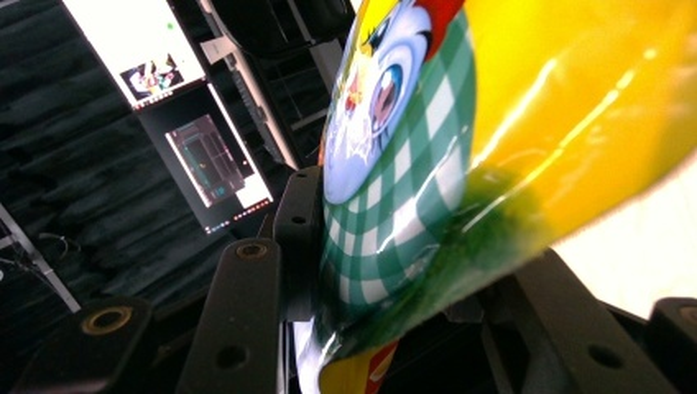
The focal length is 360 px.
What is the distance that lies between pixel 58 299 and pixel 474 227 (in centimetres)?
248.1

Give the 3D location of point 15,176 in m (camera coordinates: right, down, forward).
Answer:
(-1.661, -0.104, 1.769)

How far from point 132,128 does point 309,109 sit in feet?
3.11

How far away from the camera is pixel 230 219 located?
5.481ft

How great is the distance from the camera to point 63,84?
1748mm

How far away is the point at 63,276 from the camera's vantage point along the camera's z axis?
1.89m

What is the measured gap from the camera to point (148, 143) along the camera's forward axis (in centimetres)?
187.9

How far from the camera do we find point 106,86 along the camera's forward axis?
5.867 feet

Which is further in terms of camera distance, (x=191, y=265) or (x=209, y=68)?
(x=191, y=265)

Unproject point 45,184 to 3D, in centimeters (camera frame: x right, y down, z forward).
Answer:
(-154.5, -6.4, 180.3)

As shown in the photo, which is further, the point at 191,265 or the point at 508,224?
the point at 191,265

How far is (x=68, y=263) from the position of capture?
188.8 centimetres

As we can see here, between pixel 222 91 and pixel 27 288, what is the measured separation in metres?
1.48

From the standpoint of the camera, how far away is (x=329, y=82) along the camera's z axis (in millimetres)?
1677

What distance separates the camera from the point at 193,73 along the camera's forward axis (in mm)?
1504

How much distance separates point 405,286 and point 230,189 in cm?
167.2

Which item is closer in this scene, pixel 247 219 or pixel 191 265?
pixel 247 219

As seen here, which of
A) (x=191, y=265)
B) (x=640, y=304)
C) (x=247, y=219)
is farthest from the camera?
(x=191, y=265)

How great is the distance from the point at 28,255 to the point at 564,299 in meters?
2.45

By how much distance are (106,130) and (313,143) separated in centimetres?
106.5

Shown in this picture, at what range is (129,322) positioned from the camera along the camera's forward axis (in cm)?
6.2

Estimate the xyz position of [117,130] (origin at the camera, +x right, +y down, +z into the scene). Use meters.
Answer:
(-1.196, -0.346, 1.836)

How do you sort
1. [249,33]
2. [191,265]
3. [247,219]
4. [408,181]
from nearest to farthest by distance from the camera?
[408,181]
[249,33]
[247,219]
[191,265]
